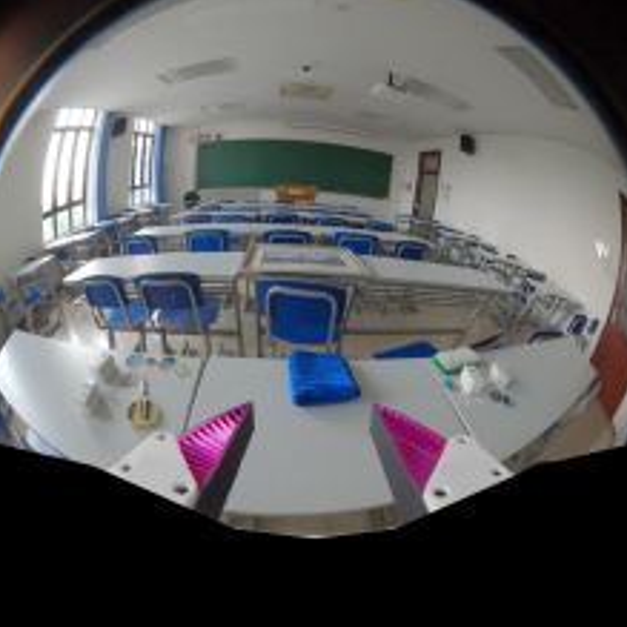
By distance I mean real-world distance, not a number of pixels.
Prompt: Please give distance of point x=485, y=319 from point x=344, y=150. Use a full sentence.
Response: The segment joining point x=485, y=319 and point x=344, y=150 has a length of 5.85m.

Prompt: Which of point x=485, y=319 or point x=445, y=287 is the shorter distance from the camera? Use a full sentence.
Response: Measured from the camera, the closer of point x=485, y=319 and point x=445, y=287 is point x=445, y=287.

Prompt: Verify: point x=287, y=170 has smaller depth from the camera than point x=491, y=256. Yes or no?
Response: no

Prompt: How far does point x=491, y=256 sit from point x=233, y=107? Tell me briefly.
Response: The distance from point x=233, y=107 to point x=491, y=256 is 5.77m.

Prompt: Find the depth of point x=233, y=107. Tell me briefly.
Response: The z-distance from the camera to point x=233, y=107 is 3.88m.

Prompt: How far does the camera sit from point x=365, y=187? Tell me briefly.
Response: Measured from the camera, point x=365, y=187 is 6.63m away.

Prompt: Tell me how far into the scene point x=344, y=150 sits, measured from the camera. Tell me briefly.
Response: The camera depth at point x=344, y=150 is 6.00m.

